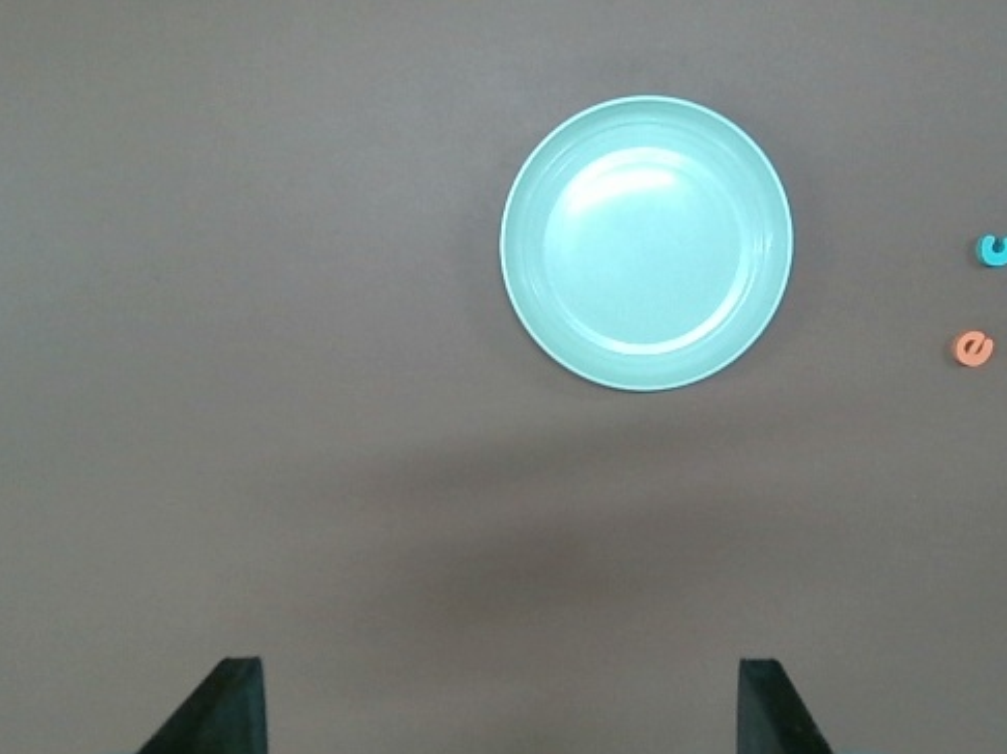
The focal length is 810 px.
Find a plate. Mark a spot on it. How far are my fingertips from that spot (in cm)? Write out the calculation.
Where the fingertips would meet: pixel (503, 675), depth ≈ 16.4 cm
Plate: pixel (645, 226), depth ≈ 56.0 cm
Ahead = object depth − fingertip depth = 56.0 − 16.4 = 39.6 cm
Right of the fingertips ≈ 7.4 cm
Down from the fingertips ≈ -16.3 cm
Distance = √(ahead² + right² + down²) = √(39.6² + 7.4² + (-16.3)²) = 43.5 cm
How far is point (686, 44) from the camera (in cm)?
54.8
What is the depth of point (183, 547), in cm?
59.5
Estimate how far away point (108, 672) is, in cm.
60.8
